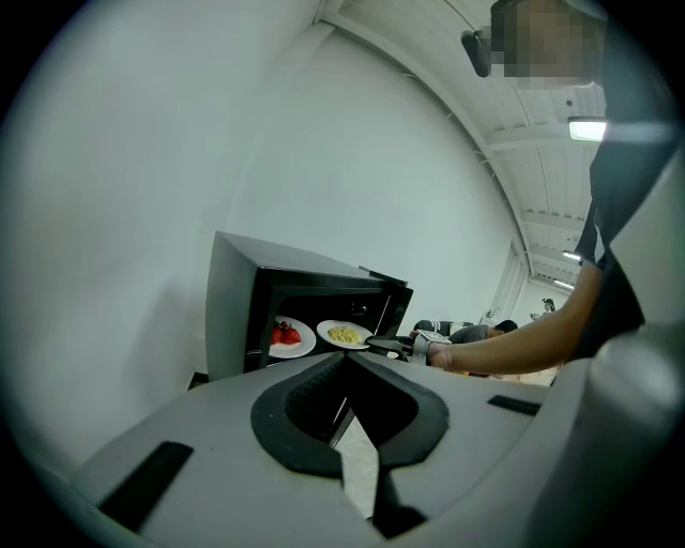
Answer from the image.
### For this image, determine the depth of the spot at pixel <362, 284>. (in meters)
It's about 0.324 meters away.

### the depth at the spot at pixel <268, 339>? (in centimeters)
Estimated at 18.8 centimeters.

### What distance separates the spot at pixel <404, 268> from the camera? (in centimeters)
It's roughly 123.9 centimeters from the lens.

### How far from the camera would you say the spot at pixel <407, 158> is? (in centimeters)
It's roughly 99.8 centimeters from the lens.

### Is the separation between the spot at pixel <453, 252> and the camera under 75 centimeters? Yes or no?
no

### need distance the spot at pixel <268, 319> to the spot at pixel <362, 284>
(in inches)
They're about 7.7 inches apart.

